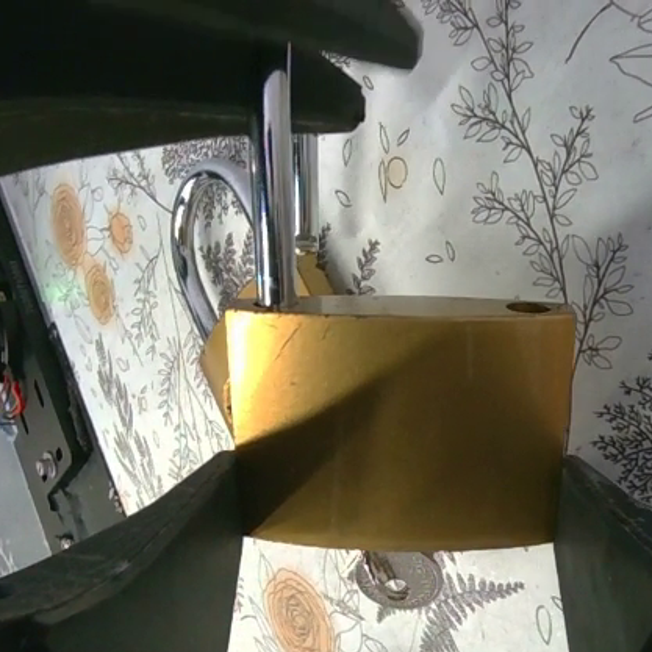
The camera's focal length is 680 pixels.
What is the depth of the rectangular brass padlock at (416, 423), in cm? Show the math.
True span ≈ 6.6 cm
Edges: (232, 421), (568, 426)
Span in pixels = √((568 − 232)² + (426 − 421)²) = 336 px
Distance = focal length × true span / span in pixels = 680 × 6.6 / 336 = 13.4 cm
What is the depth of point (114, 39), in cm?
10.3
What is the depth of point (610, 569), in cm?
10.1
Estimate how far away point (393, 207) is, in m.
0.174
